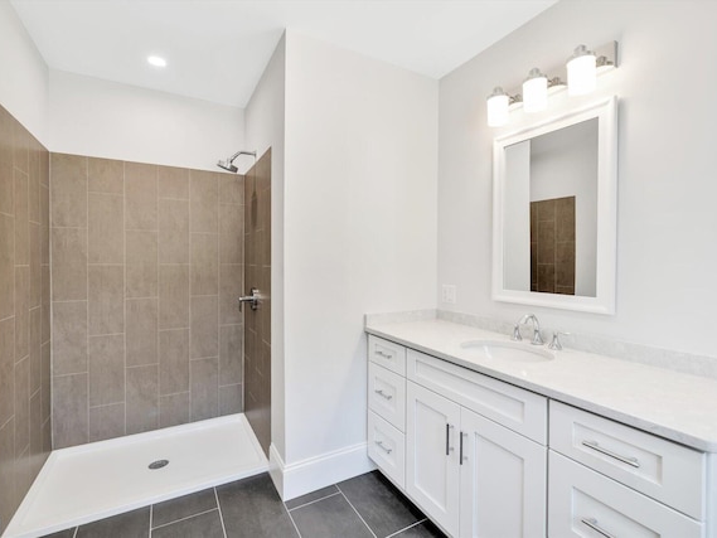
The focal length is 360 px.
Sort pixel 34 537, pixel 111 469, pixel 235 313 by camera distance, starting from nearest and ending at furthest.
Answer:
pixel 34 537 < pixel 111 469 < pixel 235 313

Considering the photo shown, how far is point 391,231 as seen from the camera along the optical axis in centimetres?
219

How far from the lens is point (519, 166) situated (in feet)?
5.96

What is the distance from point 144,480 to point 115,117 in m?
2.32

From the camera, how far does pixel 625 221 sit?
1.39m

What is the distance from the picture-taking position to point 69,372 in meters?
2.41

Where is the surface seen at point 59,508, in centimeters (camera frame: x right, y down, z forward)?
(-149, 120, 185)

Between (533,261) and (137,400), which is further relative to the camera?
(137,400)

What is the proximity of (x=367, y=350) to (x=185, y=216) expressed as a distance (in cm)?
170

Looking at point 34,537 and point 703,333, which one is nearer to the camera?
point 703,333

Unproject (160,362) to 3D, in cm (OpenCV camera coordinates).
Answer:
(-143, 68, 266)

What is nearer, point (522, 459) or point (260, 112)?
point (522, 459)

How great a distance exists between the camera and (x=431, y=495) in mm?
1587

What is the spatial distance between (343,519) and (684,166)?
2.06m

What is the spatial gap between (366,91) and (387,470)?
2137mm

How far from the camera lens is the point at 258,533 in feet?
5.47

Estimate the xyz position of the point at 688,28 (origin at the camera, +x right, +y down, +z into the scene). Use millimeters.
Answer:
(1155, -840, 1202)

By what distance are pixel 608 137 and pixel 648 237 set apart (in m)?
0.44

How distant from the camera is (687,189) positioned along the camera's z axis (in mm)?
1213

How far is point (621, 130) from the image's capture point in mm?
1395

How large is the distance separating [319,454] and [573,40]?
240 centimetres

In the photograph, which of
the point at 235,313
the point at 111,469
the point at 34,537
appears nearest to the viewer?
the point at 34,537

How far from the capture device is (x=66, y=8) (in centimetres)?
178
